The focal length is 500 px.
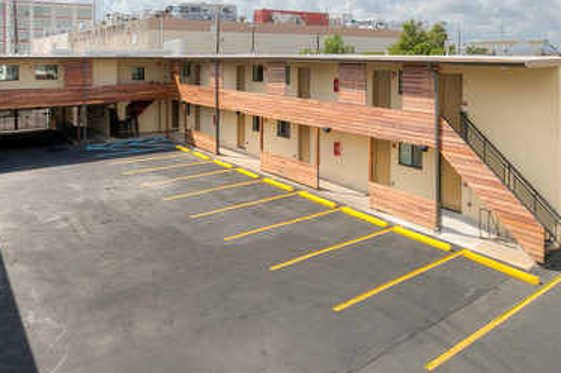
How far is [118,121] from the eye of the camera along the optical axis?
119 ft

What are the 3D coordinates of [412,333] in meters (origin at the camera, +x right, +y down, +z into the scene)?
(2.83, 3.09, 10.58)

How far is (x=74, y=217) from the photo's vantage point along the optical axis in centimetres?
1918

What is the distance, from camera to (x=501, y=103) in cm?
1518

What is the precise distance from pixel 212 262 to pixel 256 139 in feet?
50.3

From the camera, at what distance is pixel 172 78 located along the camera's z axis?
36410 mm

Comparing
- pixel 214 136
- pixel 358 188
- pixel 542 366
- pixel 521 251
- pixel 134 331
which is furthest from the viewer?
pixel 214 136

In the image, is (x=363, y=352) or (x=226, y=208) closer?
(x=363, y=352)

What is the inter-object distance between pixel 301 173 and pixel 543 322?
13676mm

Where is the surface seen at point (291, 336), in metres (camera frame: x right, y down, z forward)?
(0.27, 3.09, 10.73)

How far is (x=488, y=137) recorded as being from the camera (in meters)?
15.8

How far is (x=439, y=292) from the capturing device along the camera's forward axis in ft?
40.3

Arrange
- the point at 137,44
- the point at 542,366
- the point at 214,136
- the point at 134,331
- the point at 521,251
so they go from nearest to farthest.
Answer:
the point at 542,366 → the point at 134,331 → the point at 521,251 → the point at 214,136 → the point at 137,44

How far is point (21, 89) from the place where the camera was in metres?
31.9

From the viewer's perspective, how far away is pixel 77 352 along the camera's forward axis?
10.6m

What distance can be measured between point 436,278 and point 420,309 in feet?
5.99

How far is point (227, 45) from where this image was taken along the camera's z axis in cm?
6201

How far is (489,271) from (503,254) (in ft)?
4.13

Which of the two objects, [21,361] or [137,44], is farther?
[137,44]

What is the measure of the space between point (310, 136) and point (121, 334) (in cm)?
1511

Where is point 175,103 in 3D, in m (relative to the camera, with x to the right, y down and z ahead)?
(-7.85, -6.43, 38.40)

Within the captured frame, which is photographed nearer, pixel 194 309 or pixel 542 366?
pixel 542 366

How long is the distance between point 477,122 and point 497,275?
5.53 m
